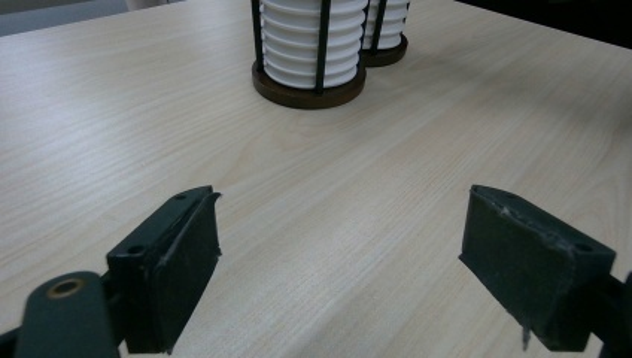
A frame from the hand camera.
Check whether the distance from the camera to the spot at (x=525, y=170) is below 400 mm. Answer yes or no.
Yes
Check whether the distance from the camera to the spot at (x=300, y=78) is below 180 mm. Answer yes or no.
No
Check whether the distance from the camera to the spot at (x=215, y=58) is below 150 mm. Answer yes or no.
No
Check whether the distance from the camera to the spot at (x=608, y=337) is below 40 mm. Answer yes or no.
No
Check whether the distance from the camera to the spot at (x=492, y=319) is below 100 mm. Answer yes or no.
No
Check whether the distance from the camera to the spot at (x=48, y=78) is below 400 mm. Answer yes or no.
Yes
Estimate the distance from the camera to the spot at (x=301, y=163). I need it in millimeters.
220 mm
